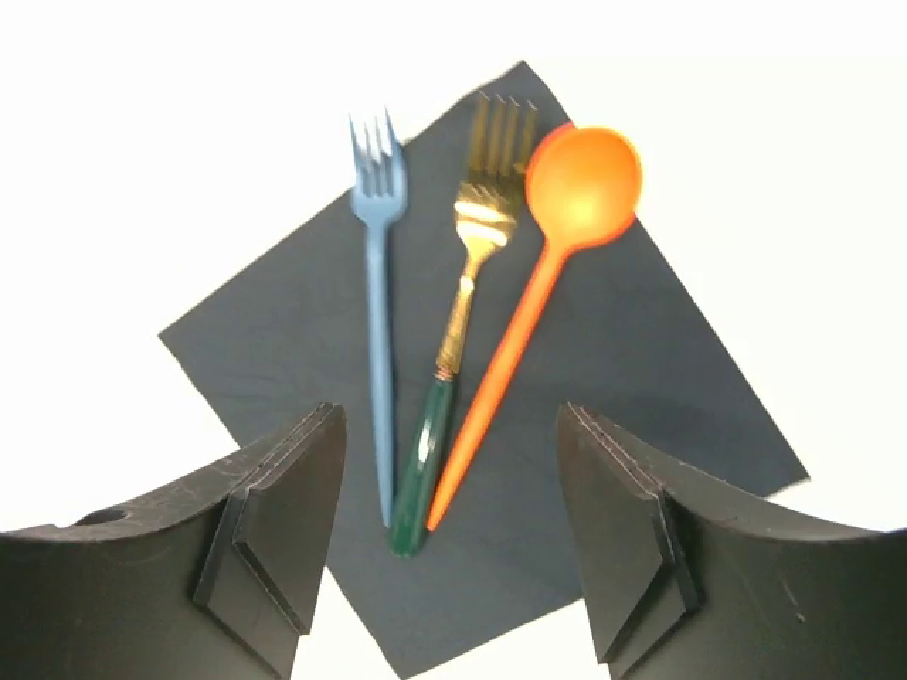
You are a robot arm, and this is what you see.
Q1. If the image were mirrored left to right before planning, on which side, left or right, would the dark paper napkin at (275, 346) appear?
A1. right

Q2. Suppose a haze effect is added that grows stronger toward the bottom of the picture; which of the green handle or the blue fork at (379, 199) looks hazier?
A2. the green handle

